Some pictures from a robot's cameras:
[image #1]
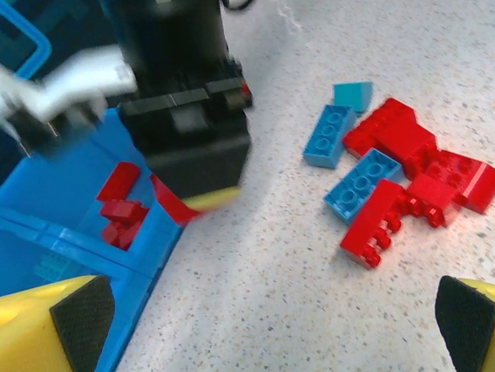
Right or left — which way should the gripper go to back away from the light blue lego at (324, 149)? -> Left
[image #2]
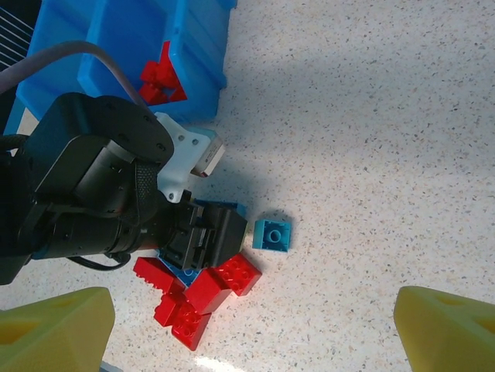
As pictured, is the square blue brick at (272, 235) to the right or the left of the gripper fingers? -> Right
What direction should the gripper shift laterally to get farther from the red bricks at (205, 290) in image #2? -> Right
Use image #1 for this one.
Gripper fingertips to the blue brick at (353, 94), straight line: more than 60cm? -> No
